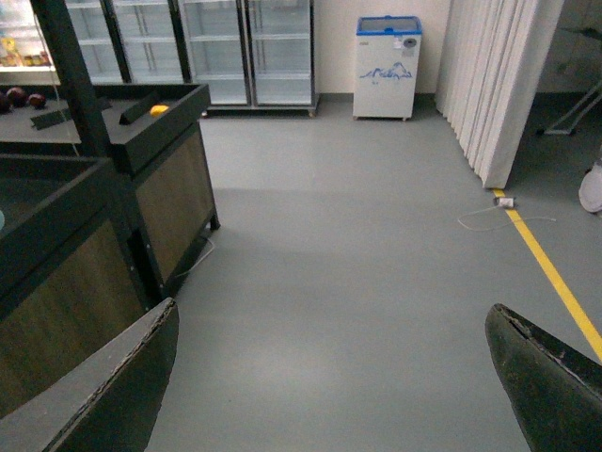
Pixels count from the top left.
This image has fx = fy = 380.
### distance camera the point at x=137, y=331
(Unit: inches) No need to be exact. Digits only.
3

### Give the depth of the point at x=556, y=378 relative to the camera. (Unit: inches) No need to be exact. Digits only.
3

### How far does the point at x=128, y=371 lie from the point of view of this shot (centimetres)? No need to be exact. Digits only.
7

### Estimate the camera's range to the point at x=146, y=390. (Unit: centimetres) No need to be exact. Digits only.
8

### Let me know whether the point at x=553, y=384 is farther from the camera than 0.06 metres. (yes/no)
Yes

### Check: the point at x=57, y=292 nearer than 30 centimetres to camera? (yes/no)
No

